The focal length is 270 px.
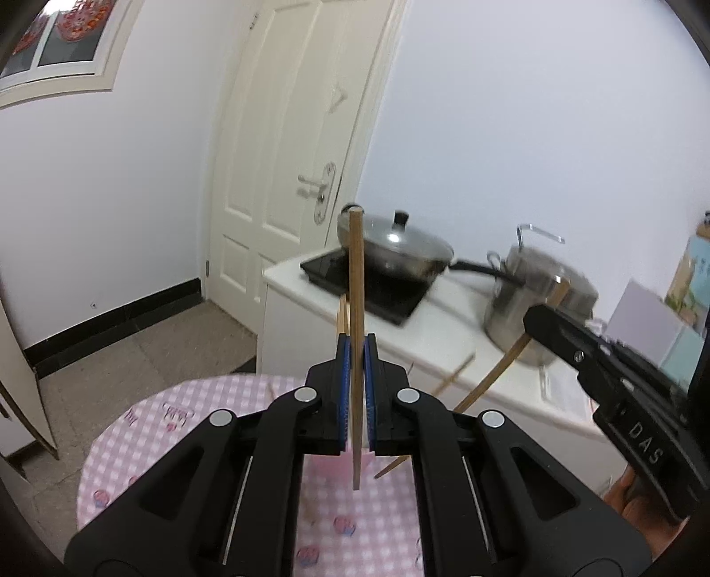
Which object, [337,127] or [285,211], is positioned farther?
[285,211]

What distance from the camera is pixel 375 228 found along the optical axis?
0.723m

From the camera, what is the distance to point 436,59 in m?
0.717

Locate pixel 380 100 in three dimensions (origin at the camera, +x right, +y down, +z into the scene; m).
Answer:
(0.086, -0.627, 0.853)

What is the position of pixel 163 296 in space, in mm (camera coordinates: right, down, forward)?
(-1213, 144, 1411)

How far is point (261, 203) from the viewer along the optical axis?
1233mm

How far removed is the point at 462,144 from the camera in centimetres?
78.2

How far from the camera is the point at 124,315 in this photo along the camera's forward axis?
115.9 cm

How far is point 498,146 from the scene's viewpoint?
2.397 ft

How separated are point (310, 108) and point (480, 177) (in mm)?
726

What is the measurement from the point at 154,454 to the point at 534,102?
48.59 inches

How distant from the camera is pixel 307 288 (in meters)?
0.626

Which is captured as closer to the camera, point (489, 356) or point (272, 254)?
point (489, 356)

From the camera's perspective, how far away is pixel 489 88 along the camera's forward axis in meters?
0.678

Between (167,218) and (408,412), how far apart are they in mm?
1654

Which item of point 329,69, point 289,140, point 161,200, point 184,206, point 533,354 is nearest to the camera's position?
point 533,354

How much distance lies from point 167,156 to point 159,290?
80.8 centimetres

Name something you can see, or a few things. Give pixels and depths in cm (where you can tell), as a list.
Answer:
- pink checked tablecloth [178, 422]: 29.7 cm
- wooden chopstick [356, 311]
